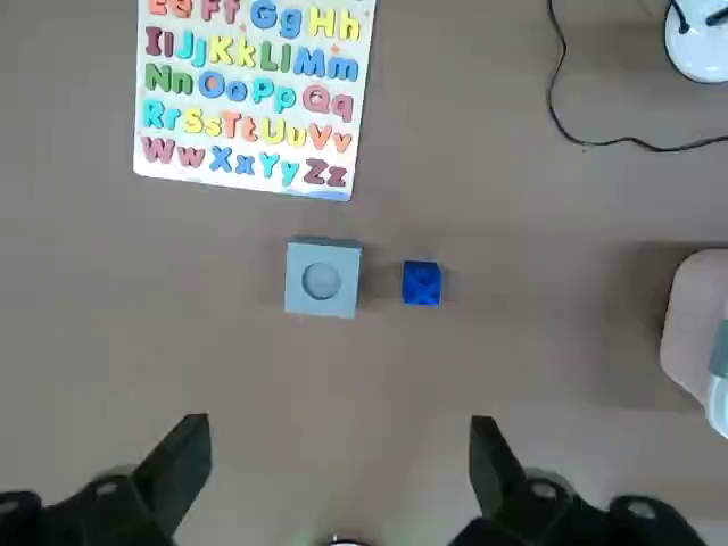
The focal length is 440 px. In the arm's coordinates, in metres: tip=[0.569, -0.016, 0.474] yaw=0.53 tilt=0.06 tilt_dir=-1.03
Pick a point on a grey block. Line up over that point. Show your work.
Grey block: at (323, 276)
Where the gripper would land: (365, 251)
Offset right in the picture ≈ -0.052 m
Offset up in the picture ≈ -0.024 m
Picture right, in the arm's axes = (cos(yaw), sin(yaw)) = (cos(0.53), sin(0.53)) = (0.863, 0.506)
Picture up, in the arm's axes = (-sin(yaw), cos(yaw)) = (-0.506, 0.863)
Move = offset right × picture right + offset up × picture up = -0.052 × (0.863, 0.506) + (-0.024) × (-0.506, 0.863) = (-0.033, -0.047) m
New position = tip + move = (0.569, -0.016) + (-0.033, -0.047) = (0.536, -0.063) m
Length of the move = √((-0.033)² + (-0.047)²) = 0.057 m
Lined up before the move (within 0.02 m)? 0.057 ≥ 0.02, so no
